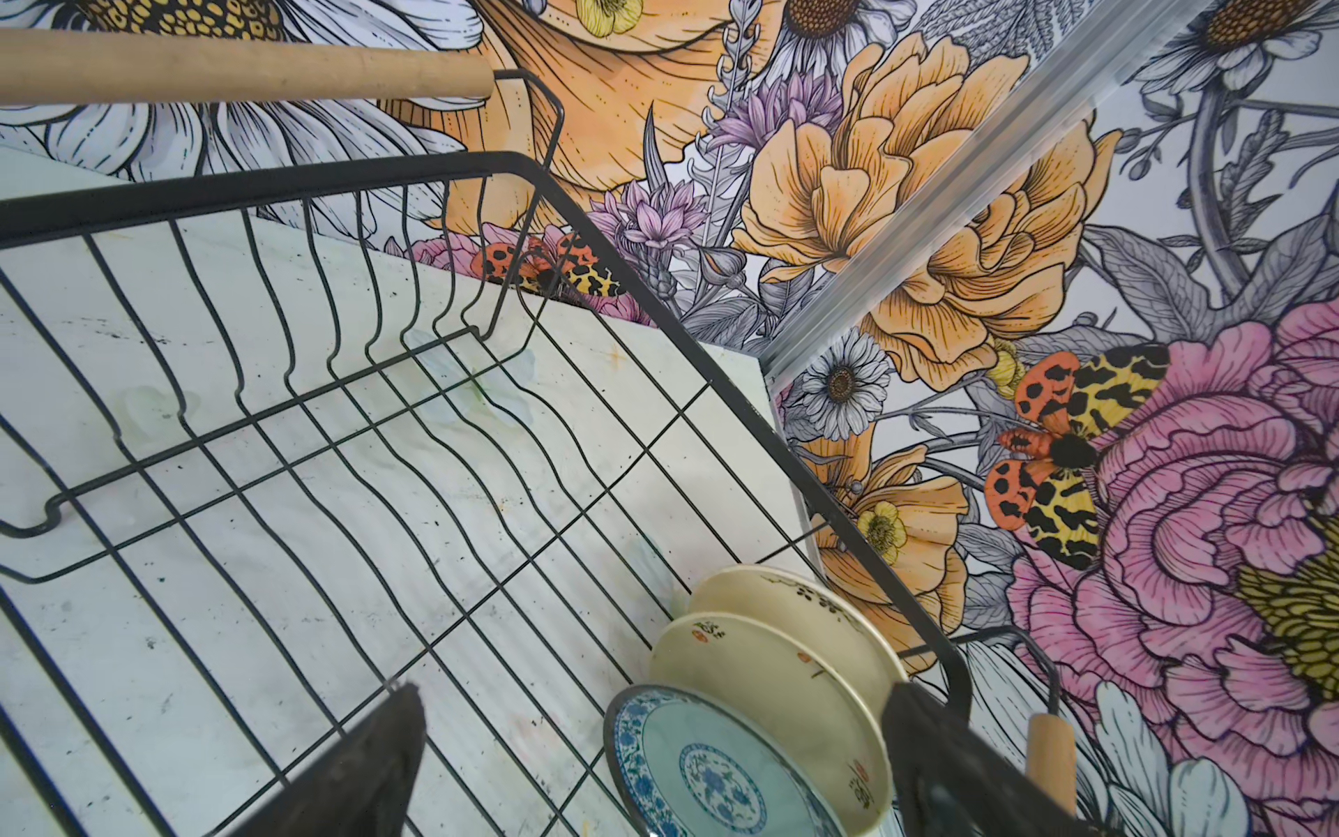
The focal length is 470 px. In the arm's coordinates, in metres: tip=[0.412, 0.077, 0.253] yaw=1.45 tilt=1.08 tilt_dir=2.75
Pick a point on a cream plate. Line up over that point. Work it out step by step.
Cream plate: at (722, 655)
Spot straight below the gripper: (469, 741)
Offset right in the image ~ 0.121 m
Offset up in the image ~ 0.038 m
Image right, in the arm's axes = (cos(yaw), sin(yaw)) = (cos(1.45), sin(1.45)) = (0.121, 0.993)
Image up, in the arm's axes = (-sin(yaw), cos(yaw)) = (-0.993, 0.121)
Move = offset right * image right + offset up * image up = 0.121 * (0.121, 0.993) + 0.038 * (-0.993, 0.121) = (-0.023, 0.125) m
Target = tip + move = (0.412, 0.077) + (-0.023, 0.125) = (0.389, 0.202) m
Length of the move = sqrt((-0.023)**2 + 0.125**2) = 0.127 m
Lined up already (within 0.02 m)? 0.127 >= 0.02, so no
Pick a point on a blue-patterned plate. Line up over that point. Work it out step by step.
Blue-patterned plate: at (704, 780)
Spot straight below the gripper: (469, 741)
Offset right in the image ~ 0.122 m
Offset up in the image ~ -0.019 m
Image right, in the arm's axes = (cos(yaw), sin(yaw)) = (cos(1.45), sin(1.45)) = (0.121, 0.993)
Image up, in the arm's axes = (-sin(yaw), cos(yaw)) = (-0.993, 0.121)
Move = offset right * image right + offset up * image up = 0.122 * (0.121, 0.993) + (-0.019) * (-0.993, 0.121) = (0.034, 0.119) m
Target = tip + move = (0.412, 0.077) + (0.034, 0.119) = (0.446, 0.196) m
Length of the move = sqrt(0.034**2 + 0.119**2) = 0.124 m
Lined up already (within 0.02 m)? 0.124 >= 0.02, so no
